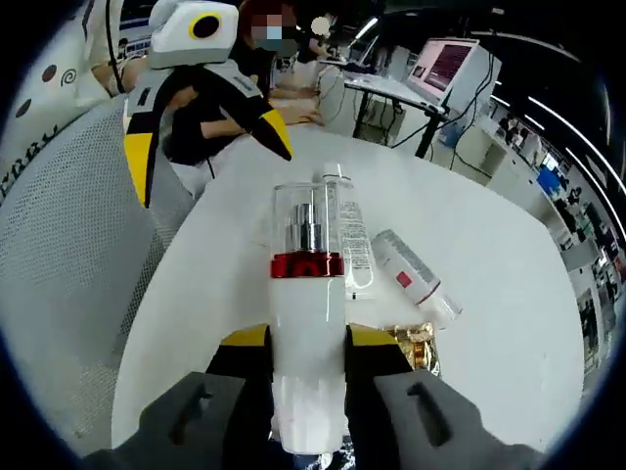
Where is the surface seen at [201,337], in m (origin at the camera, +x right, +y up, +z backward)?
(-0.091, -0.085, -0.141)

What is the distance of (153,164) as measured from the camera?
0.379 ft

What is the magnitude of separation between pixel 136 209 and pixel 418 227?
356mm

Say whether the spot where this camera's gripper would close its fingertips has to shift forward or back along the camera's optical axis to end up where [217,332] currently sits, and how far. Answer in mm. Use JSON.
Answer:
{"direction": "forward", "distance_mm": 20}

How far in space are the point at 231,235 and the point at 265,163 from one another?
0.153m

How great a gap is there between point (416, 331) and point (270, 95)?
1.402 meters

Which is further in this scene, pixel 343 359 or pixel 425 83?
pixel 425 83

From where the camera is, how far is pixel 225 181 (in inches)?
10.70

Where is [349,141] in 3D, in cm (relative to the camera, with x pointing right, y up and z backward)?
(8.7, 20.5, -41.3)

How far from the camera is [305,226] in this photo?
0.342 ft

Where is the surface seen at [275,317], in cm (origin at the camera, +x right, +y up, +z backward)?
(-1.6, -3.9, -9.2)

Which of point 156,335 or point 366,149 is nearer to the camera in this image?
point 156,335

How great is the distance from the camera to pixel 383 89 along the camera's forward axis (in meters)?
0.382

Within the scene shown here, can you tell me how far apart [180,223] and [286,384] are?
0.221 meters

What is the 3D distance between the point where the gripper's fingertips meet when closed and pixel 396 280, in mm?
104

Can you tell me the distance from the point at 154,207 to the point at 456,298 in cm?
37.1

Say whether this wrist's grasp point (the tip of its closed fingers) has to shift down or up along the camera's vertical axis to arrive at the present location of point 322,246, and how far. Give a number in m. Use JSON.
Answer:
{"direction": "up", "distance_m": 0.050}

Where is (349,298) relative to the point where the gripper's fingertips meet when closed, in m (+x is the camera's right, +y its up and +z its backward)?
(0.025, -0.002, -0.052)

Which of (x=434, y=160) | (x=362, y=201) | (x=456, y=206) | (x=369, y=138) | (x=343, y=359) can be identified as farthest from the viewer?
(x=434, y=160)

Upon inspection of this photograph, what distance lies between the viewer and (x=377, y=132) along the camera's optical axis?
6.643 feet

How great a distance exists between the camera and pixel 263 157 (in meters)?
0.325

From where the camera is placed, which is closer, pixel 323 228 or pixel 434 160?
pixel 323 228

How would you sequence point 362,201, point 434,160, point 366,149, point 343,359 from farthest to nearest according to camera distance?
point 434,160 → point 366,149 → point 362,201 → point 343,359

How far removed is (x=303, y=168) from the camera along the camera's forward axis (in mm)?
314

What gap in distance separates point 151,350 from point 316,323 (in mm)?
157

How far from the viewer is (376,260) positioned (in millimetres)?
209

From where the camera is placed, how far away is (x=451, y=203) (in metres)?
0.329
